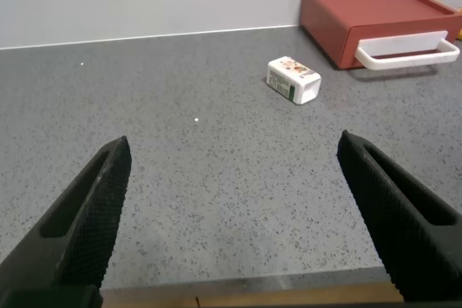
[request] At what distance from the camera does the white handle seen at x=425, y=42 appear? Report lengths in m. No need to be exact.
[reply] 0.46
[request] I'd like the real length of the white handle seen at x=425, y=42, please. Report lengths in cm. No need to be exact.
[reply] 15
